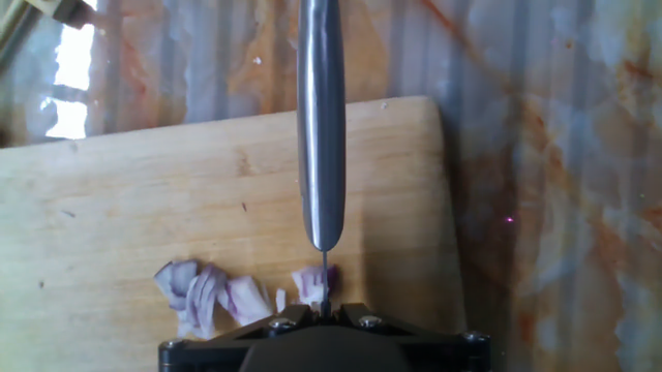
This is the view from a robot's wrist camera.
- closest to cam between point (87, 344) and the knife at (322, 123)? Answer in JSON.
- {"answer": "knife at (322, 123)"}
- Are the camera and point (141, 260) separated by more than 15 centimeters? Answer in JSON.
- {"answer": true}
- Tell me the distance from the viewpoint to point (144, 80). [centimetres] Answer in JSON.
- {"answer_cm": 33.3}
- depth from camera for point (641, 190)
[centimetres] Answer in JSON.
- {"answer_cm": 30.3}
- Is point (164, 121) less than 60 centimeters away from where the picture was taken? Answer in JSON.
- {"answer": true}
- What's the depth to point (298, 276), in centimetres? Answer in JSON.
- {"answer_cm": 30.3}
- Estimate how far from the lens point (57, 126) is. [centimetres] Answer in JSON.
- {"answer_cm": 33.9}
